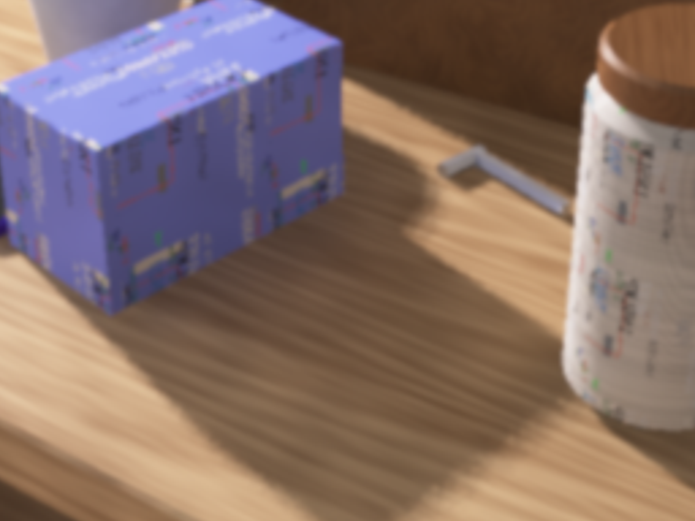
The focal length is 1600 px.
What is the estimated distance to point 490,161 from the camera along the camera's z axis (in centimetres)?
68.4

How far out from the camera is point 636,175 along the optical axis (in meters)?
0.49

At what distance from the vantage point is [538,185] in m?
0.67

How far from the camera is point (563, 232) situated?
652 mm

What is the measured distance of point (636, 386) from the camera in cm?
53.8

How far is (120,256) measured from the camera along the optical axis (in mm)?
596
